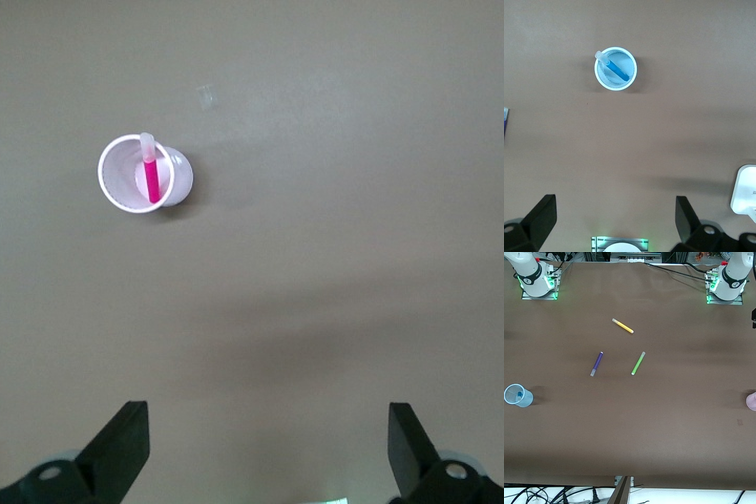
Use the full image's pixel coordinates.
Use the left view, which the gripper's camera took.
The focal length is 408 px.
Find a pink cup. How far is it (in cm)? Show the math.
Pixel: (116, 179)
Opposite edges: (100, 159), (187, 196)
Size in the image = √((187 − 100)² + (196 − 159)²) = 95 px
Real size ≈ 11.6 cm
Distance = focal length × real size ÷ size in the image = 408 × 11.6 ÷ 95 = 49.8 cm
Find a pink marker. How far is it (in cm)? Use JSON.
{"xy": [154, 178], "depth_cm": 51.1}
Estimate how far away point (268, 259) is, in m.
0.587
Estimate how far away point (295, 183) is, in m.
0.567
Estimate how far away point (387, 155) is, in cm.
55.8
